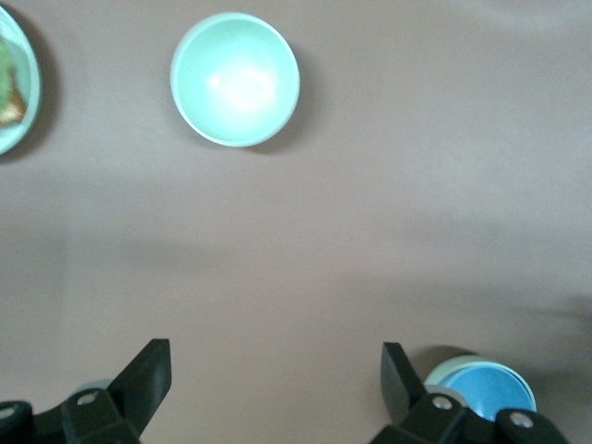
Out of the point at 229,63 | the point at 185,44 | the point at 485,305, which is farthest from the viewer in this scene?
the point at 485,305

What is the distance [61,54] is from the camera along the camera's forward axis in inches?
17.06

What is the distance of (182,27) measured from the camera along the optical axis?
425mm

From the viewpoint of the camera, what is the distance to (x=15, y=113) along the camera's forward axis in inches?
16.66

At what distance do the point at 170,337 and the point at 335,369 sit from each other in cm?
22.5

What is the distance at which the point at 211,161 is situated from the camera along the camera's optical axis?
446 mm

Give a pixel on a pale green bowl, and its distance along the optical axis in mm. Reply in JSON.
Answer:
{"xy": [450, 369], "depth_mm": 422}

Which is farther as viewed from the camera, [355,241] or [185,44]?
[355,241]

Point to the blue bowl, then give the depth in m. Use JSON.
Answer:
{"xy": [487, 396], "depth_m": 0.441}

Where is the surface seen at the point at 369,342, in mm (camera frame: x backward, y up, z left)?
(-471, -154, -93)

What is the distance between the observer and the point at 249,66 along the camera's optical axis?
0.417 m

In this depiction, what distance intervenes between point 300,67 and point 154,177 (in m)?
0.226

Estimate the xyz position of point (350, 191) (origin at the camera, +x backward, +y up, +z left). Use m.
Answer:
(-0.445, 0.043, -0.063)

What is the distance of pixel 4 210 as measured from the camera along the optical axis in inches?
18.27

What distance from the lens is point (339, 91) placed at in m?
0.429

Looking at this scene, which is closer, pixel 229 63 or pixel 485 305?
pixel 229 63

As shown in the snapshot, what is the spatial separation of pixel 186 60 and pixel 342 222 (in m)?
0.258

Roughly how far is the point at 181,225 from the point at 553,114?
474mm

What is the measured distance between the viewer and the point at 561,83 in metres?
0.419
